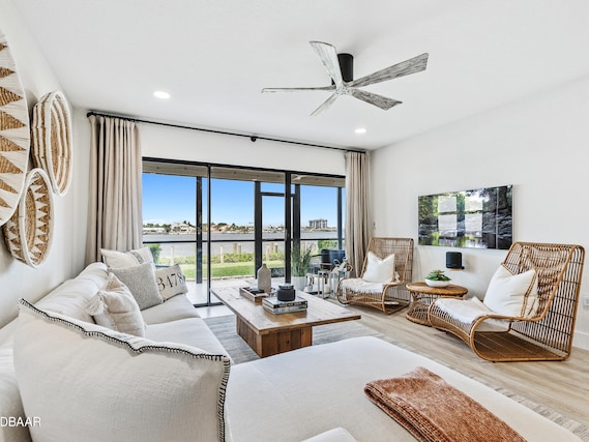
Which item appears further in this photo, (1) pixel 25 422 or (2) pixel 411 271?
(2) pixel 411 271

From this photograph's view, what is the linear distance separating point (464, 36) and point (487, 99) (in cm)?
145

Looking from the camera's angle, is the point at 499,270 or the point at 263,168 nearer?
the point at 499,270

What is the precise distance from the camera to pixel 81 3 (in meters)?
1.85

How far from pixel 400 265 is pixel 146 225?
3734 mm

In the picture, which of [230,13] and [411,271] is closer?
[230,13]

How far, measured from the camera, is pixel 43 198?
1875mm

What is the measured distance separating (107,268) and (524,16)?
3890 mm

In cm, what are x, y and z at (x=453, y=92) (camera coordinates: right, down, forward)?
(163, -131, 318)

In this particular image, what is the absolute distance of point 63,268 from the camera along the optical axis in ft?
9.28

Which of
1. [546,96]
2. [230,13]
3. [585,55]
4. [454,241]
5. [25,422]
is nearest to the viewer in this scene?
[25,422]

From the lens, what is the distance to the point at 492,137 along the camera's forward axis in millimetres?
3703

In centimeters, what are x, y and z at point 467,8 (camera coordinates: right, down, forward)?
(108, -133, 194)

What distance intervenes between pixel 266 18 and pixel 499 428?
240cm

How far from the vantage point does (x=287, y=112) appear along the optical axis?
145 inches

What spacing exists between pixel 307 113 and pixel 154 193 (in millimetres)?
2375

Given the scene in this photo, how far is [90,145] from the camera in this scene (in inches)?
142

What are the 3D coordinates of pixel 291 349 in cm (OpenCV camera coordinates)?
(-3, 109, 262)

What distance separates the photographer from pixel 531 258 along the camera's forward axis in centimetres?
314

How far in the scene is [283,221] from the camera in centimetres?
505

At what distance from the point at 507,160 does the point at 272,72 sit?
284 centimetres

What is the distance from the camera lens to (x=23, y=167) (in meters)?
1.45

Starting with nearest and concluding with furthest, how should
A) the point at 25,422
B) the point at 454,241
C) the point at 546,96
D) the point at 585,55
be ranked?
1. the point at 25,422
2. the point at 585,55
3. the point at 546,96
4. the point at 454,241
